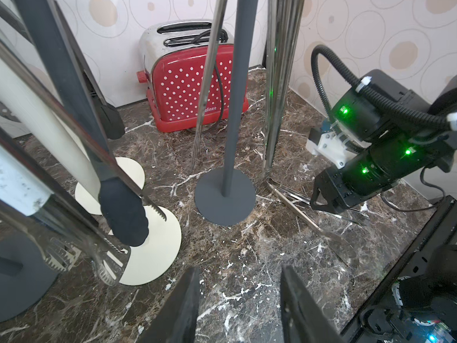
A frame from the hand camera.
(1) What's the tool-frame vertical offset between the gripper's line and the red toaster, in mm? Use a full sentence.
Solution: The gripper's vertical error to the red toaster, expressed in its own frame, is 90 millimeters up.
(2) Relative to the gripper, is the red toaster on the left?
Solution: yes
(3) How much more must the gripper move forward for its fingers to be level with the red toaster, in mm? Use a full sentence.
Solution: The red toaster lies ahead of the gripper tips, along the gripper axis, by 404 millimeters.
